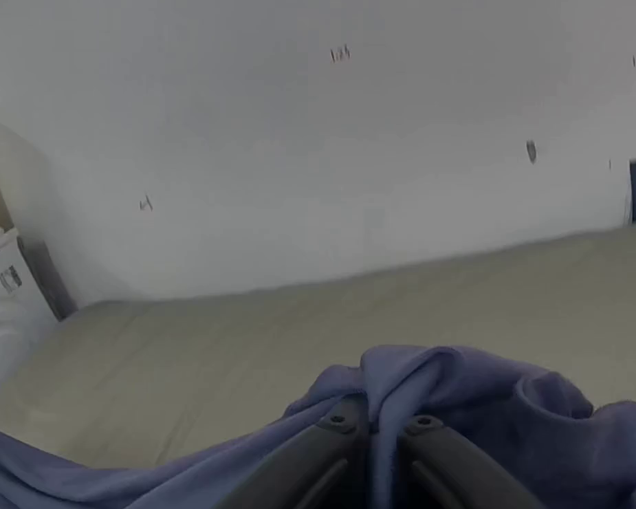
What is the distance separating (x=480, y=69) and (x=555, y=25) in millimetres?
181

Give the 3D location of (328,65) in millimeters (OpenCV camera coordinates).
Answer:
(11, -381, 731)

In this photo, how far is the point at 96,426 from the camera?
602mm

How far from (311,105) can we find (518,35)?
444 mm

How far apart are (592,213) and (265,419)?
2.483 ft

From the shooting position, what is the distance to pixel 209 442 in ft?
1.668

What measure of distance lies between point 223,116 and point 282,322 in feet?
1.562

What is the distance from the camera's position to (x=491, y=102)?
66.9 cm

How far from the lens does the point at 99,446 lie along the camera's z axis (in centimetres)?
55.4

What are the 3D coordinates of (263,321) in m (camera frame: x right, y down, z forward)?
(-0.112, 0.135, 0.786)

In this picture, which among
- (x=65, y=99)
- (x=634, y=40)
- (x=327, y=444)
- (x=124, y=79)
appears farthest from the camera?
(x=65, y=99)

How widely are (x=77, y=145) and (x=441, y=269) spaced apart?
107.5 cm

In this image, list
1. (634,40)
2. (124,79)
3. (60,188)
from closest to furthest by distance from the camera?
(634,40) → (124,79) → (60,188)

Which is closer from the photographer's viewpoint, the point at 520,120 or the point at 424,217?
the point at 520,120

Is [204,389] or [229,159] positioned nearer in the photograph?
[204,389]

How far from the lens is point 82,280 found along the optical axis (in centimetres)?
128.2

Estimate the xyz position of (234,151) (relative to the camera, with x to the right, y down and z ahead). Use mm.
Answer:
(-197, -234, 879)

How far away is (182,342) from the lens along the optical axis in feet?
2.636

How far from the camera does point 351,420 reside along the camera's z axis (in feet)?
0.310

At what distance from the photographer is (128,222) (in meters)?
1.081

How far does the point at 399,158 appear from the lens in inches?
30.56

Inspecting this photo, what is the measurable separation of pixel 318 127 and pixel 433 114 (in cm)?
24.2

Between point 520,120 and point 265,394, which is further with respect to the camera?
point 520,120
